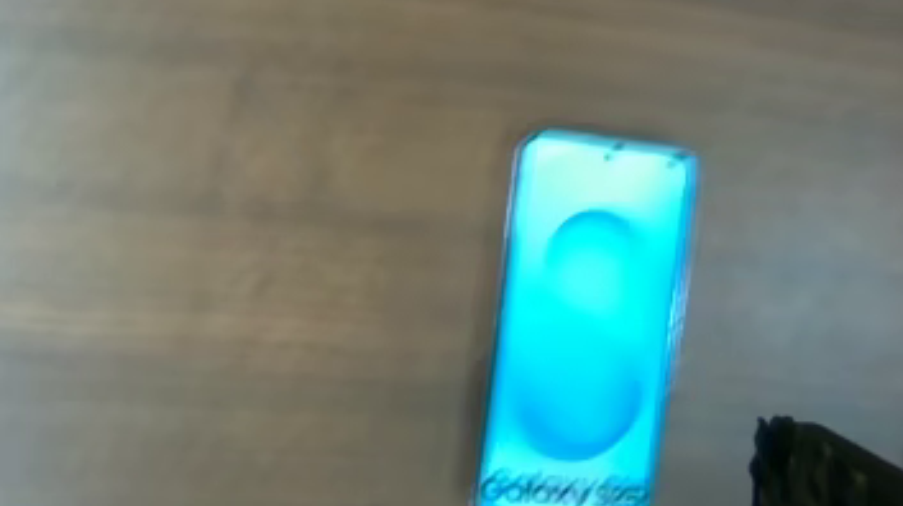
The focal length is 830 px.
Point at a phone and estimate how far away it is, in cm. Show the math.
Pixel: (602, 195)
Opposite edges: (500, 321), (675, 342)
Size in the image = sqrt((675 - 500)^2 + (342 - 321)^2) = 176 px
Actual size ≈ 7.0 cm
Distance from the camera = focal length * actual size / size in the image = 830 * 7.0 / 176 = 33.0 cm
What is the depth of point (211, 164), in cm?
29.5
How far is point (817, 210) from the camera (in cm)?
33.7
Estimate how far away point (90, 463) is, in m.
0.29
